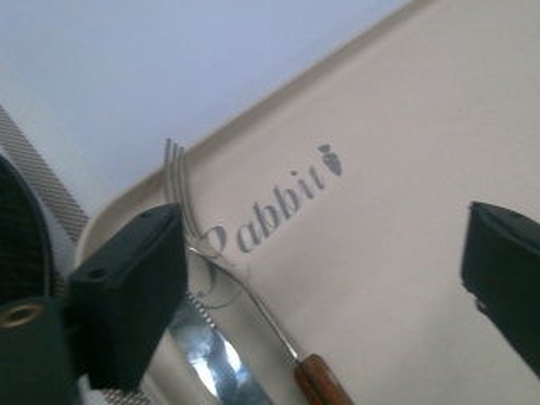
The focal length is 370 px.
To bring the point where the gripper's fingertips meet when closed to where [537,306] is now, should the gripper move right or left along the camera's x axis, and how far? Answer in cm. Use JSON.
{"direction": "right", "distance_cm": 3.7}

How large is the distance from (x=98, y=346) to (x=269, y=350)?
3.56 inches

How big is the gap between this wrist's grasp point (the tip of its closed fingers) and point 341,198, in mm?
72

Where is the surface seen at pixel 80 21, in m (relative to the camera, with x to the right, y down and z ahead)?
(-0.124, -0.119, 0.245)

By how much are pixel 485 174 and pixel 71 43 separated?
0.258m

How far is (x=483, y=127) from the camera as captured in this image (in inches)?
8.11

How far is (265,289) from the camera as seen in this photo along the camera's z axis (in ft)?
0.520

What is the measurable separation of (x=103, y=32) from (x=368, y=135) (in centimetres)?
18.2

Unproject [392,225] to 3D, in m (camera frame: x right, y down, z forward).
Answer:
(0.059, 0.011, 0.175)

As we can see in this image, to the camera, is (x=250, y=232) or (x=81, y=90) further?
(x=81, y=90)

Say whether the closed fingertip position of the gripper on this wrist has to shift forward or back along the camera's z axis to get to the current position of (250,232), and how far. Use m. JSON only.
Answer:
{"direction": "forward", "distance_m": 0.058}

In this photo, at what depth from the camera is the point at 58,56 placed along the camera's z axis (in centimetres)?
22.8

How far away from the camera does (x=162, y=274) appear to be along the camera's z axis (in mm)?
85

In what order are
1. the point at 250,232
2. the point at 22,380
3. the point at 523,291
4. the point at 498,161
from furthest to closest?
the point at 498,161 > the point at 250,232 > the point at 523,291 > the point at 22,380

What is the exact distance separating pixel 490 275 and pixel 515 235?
0.012m

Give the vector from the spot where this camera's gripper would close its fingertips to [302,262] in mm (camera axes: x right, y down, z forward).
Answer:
(0, 19, 52)

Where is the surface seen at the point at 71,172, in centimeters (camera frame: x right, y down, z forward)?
(-9.9, -1.5, 18.7)

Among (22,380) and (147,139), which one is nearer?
(22,380)

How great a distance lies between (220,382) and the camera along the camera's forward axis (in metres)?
0.140

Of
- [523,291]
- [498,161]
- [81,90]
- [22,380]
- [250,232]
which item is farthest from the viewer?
[81,90]

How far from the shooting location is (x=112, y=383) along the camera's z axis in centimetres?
6.9

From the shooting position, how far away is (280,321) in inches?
5.98

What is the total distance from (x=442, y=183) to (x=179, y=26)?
0.194 metres

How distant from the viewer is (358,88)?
0.712 ft

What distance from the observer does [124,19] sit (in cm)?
24.8

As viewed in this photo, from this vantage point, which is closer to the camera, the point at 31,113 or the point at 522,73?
the point at 31,113

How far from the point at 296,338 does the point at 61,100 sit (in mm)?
182
